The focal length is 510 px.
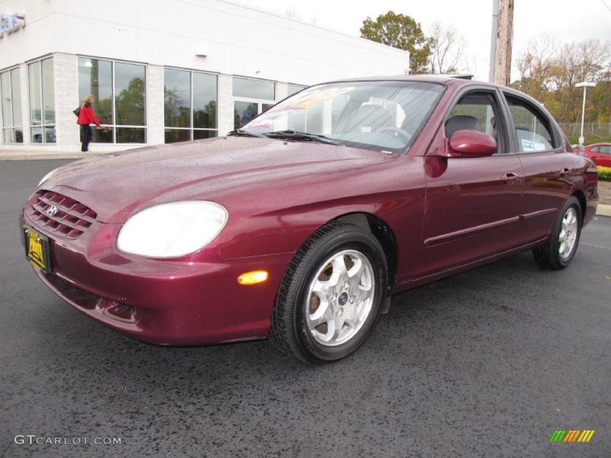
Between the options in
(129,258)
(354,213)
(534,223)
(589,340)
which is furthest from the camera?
(534,223)

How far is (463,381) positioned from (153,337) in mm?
1436

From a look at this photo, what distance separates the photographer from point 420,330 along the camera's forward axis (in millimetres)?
3004

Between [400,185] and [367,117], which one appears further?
[367,117]

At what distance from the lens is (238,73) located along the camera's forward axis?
20.5m

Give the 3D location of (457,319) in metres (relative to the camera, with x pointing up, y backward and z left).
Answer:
(-0.57, -3.22, -0.97)

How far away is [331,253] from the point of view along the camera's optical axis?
2.34 m

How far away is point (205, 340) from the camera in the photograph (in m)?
2.09

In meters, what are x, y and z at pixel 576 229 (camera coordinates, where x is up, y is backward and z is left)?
(0.00, -4.66, -2.48)

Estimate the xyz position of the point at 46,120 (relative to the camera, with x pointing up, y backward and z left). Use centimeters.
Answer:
(362, -1692, 862)

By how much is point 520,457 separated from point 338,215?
1208mm

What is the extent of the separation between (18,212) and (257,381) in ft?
16.6

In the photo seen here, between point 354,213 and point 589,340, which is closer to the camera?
point 354,213

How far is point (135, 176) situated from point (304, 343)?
109 centimetres

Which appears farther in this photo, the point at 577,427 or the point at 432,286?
the point at 432,286

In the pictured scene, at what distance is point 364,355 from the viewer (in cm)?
264

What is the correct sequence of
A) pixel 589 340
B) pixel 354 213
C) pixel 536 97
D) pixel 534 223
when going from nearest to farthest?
pixel 354 213 < pixel 589 340 < pixel 534 223 < pixel 536 97

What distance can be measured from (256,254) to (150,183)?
597 mm

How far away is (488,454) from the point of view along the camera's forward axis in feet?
6.13

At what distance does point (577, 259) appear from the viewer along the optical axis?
5.06 m

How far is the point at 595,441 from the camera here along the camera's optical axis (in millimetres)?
1974

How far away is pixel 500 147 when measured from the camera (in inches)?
139

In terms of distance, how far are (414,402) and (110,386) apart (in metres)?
1.31
